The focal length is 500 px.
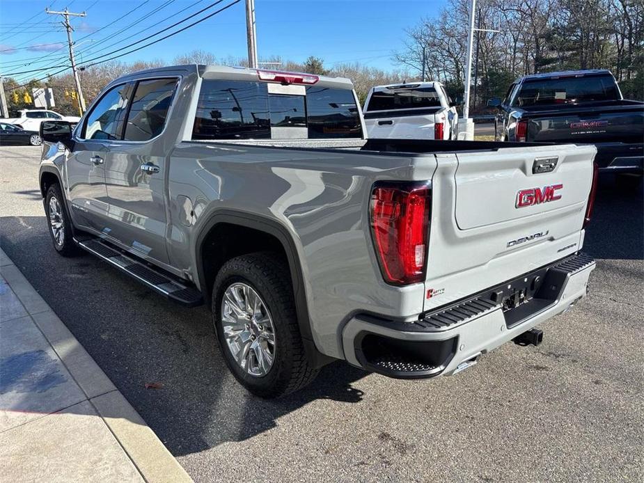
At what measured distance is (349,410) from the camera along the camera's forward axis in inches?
116

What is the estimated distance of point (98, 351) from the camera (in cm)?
371

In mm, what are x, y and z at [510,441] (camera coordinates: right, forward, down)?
(1000, 2641, 1060)

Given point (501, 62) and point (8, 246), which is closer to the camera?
point (8, 246)

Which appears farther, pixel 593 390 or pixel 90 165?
pixel 90 165

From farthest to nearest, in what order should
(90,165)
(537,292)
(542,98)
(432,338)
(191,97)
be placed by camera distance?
(542,98)
(90,165)
(191,97)
(537,292)
(432,338)

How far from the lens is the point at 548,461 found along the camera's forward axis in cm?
249

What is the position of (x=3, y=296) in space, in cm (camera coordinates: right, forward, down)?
(-302, 473, 53)

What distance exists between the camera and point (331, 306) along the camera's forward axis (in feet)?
7.97

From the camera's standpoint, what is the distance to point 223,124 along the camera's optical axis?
149 inches

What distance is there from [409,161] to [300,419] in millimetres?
1661

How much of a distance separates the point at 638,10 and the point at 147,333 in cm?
3904

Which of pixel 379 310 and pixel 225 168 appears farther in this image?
pixel 225 168

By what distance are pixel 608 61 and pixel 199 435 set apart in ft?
132

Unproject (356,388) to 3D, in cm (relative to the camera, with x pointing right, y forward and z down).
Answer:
(22, 318, 93)

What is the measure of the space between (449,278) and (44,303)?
3834mm

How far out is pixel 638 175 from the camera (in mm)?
8578

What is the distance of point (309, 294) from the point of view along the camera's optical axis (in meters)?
2.52

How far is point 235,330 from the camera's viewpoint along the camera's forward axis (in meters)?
3.16

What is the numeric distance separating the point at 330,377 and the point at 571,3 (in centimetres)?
4086

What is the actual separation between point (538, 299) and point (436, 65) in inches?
2084

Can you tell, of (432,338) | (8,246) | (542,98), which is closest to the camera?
(432,338)

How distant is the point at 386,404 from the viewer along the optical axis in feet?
9.86
